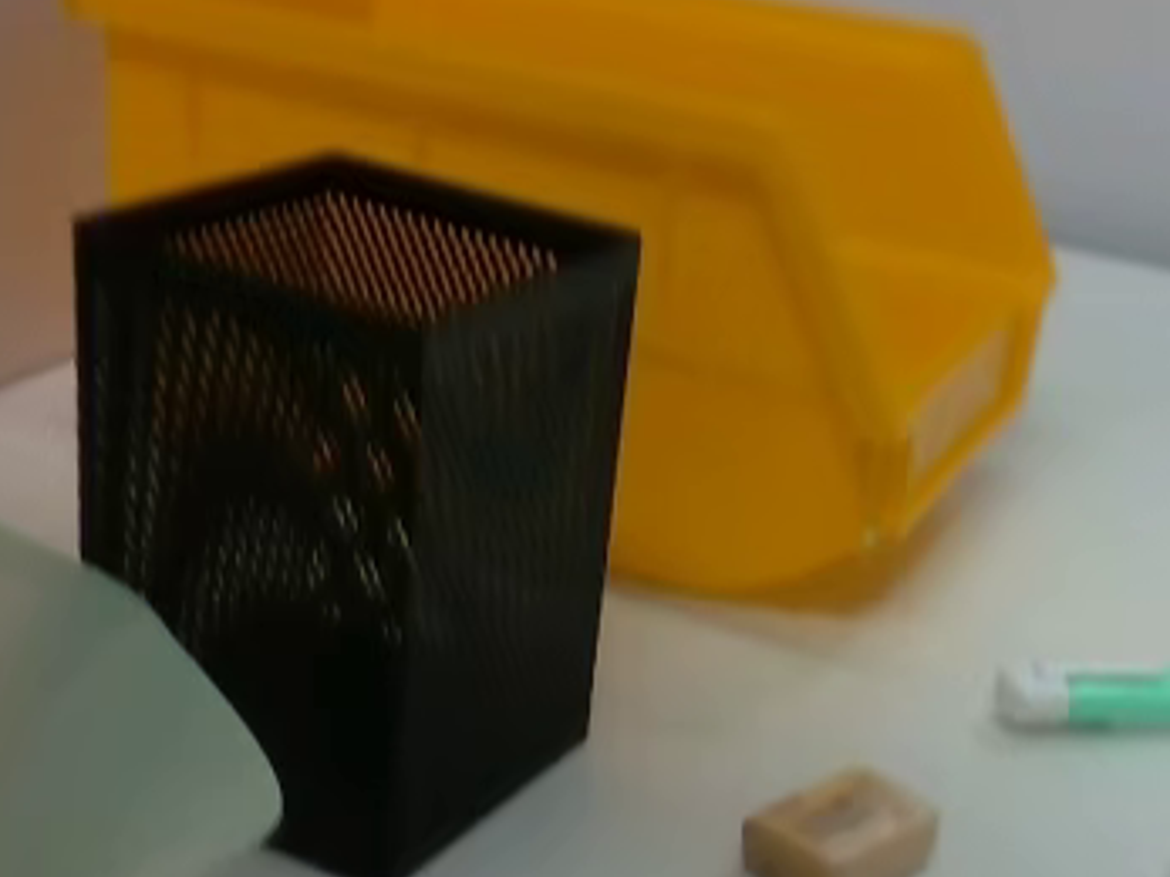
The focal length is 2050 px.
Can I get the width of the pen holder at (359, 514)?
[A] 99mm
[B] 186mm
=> [A]
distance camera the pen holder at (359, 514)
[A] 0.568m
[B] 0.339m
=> [B]
